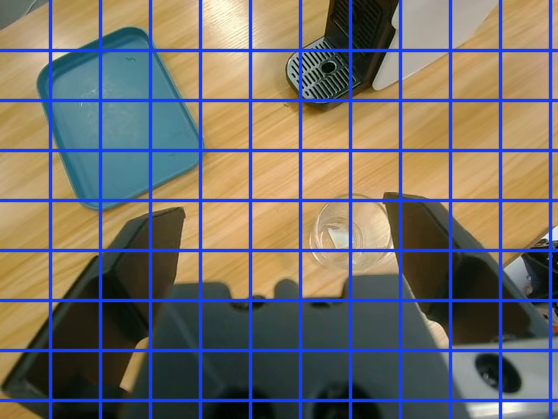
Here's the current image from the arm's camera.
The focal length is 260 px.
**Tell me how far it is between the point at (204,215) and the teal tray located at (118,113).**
18.6 centimeters

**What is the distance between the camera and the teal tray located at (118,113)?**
34.7 centimeters

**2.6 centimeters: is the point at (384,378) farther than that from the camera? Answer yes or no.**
yes

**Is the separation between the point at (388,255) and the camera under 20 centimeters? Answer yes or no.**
no

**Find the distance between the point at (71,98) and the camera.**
35.1 centimeters

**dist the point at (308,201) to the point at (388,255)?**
11.9 centimeters

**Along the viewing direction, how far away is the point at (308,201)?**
33.0 centimeters

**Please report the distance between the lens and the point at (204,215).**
32.6 centimeters

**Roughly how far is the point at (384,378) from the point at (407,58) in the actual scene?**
37.8 centimeters

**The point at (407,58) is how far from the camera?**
31.2 centimeters

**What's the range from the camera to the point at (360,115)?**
35.0 centimeters

